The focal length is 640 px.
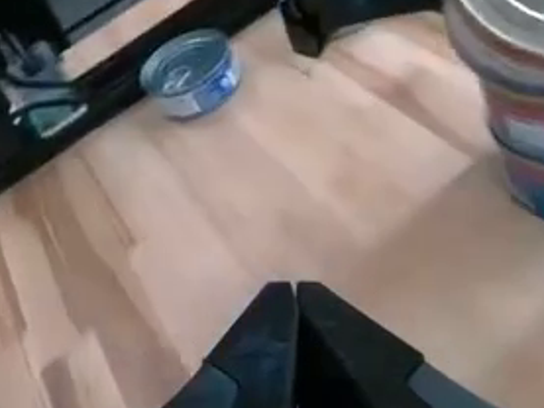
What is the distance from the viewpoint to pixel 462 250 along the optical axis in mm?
320

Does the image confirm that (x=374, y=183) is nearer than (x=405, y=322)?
No

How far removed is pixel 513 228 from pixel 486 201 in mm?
22

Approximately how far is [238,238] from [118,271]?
9.4 cm

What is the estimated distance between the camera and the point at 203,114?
0.55m

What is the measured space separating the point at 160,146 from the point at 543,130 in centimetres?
34.6

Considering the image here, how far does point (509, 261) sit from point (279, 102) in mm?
264

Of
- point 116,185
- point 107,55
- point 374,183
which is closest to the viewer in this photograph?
point 374,183

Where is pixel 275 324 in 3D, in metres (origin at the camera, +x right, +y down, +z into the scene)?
(0.000, 0.016, 0.086)

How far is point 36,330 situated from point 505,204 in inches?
12.76

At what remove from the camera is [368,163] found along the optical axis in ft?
1.45

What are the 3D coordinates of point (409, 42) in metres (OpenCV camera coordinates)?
(0.109, -0.130, 0.515)

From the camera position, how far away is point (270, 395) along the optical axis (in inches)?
2.63

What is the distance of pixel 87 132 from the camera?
1.950 feet

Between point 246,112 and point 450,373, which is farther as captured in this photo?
point 246,112

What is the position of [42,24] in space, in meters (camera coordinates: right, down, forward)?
(-0.312, -0.244, 0.848)

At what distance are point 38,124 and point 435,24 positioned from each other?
1.200 ft

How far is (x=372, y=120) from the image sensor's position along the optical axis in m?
0.47

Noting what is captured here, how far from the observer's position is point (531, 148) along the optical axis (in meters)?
0.28

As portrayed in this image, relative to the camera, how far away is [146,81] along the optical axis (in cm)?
55.8

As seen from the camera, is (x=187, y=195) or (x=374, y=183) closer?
(x=374, y=183)

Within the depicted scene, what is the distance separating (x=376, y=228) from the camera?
40.3cm

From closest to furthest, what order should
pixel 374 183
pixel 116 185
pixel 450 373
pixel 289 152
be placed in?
pixel 450 373, pixel 374 183, pixel 289 152, pixel 116 185
